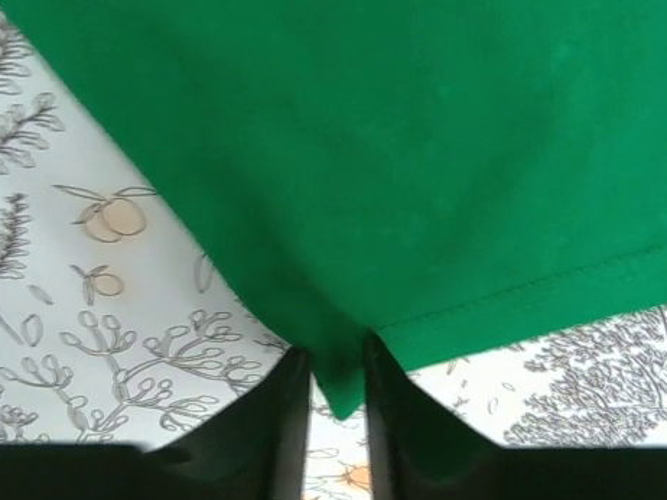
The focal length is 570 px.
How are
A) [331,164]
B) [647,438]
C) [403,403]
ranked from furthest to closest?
[647,438] → [331,164] → [403,403]

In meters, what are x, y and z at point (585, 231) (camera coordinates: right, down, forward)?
(0.058, -0.004, 0.130)

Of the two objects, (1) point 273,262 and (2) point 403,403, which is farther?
(1) point 273,262

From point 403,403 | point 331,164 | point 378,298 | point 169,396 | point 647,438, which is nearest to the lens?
point 403,403

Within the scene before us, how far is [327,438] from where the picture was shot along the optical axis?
0.591 feet

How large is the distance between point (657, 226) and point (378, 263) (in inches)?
2.59

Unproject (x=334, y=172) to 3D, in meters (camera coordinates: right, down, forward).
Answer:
(0.000, -0.016, 0.116)

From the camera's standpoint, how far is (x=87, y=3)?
9.3cm

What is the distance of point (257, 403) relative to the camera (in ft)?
0.312

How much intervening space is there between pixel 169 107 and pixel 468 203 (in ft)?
0.209

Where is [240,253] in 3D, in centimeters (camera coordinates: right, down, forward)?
(-2.1, 0.1, 12.8)

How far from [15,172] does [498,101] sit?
0.095 metres

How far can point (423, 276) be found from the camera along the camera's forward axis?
5.32 inches

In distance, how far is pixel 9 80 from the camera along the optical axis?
10.0 centimetres

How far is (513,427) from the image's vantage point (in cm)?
18.2

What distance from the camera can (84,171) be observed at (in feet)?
0.370

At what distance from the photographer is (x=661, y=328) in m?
0.156

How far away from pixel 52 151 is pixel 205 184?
2.9 centimetres

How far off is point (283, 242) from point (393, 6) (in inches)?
2.09

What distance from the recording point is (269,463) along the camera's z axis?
0.070 metres

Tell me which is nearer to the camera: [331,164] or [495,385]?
[331,164]

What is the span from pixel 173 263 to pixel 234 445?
6.2cm

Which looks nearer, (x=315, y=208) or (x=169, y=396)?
(x=315, y=208)
